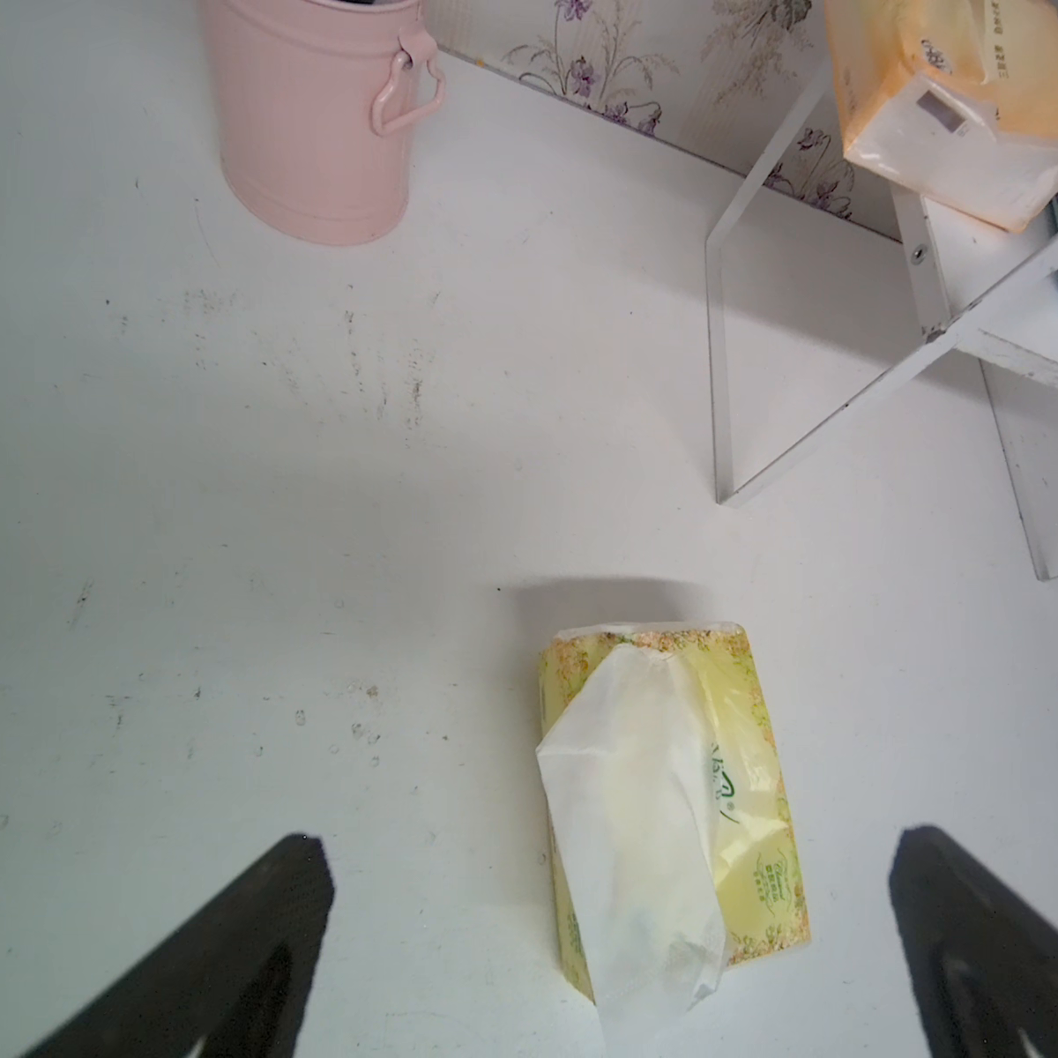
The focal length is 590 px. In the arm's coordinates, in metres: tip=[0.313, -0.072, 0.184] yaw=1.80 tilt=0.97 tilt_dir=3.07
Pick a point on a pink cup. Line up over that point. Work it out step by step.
Pink cup: at (312, 63)
Going straight down, the gripper lands at: (446, 833)
Offset right in the image ~ -0.097 m
Offset up in the image ~ 0.263 m
Image right, in the arm's axes = (cos(yaw), sin(yaw)) = (cos(1.80), sin(1.80)) = (-0.227, 0.974)
Image up, in the arm's axes = (-sin(yaw), cos(yaw)) = (-0.974, -0.227)
Move = offset right * image right + offset up * image up = -0.097 * (-0.227, 0.974) + 0.263 * (-0.974, -0.227) = (-0.234, -0.154) m
Target = tip + move = (0.313, -0.072) + (-0.234, -0.154) = (0.079, -0.226) m
Length of the move = sqrt((-0.234)**2 + (-0.154)**2) = 0.280 m
Lined up to begin with (within 0.02 m)? 0.280 >= 0.02, so no
